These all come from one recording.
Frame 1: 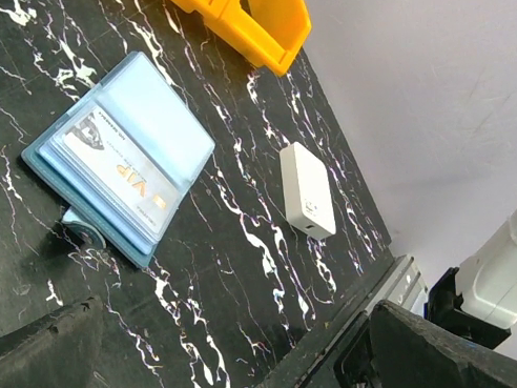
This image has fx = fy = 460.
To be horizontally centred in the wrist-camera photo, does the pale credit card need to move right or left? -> Right
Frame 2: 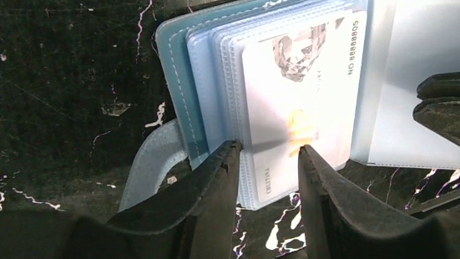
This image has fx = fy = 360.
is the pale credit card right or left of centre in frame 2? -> Right
